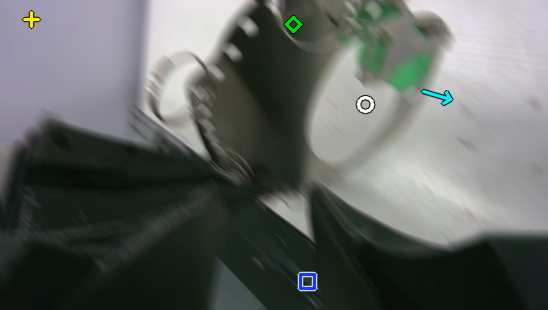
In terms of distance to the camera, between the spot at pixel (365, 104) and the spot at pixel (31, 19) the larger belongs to the spot at pixel (31, 19).
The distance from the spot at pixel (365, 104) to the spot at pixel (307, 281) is 212 mm.
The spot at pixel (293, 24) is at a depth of 86 mm.
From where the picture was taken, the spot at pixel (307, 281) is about 328 mm away.
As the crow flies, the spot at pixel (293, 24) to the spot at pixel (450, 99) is 181 mm.
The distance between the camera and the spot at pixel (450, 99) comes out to 212 mm.
